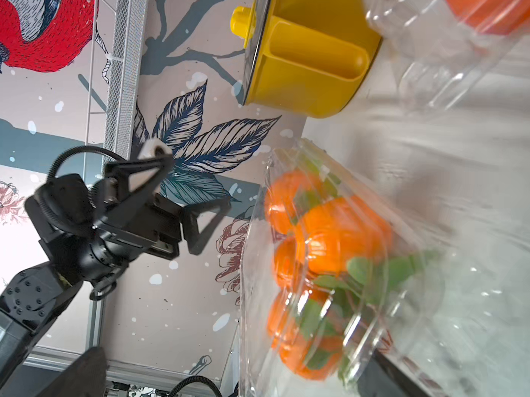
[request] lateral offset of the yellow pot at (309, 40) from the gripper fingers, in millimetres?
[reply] Roughly 66 mm to the right.
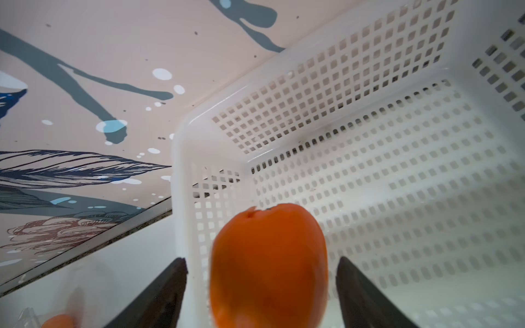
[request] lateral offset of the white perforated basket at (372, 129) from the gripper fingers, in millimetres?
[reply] Roughly 133 mm to the right.
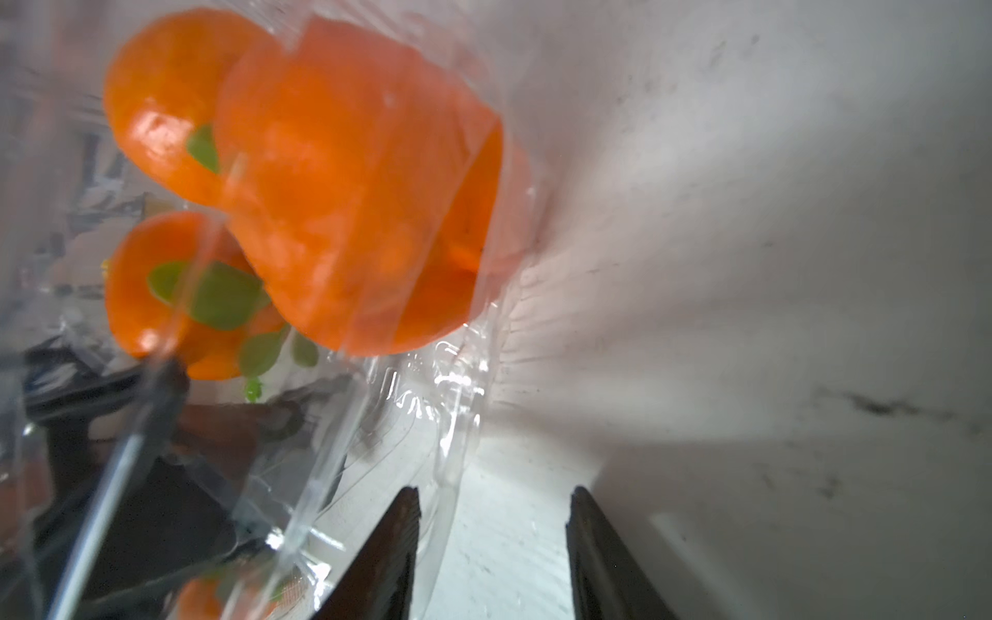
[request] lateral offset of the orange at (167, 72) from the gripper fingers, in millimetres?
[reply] Roughly 84 mm to the left.
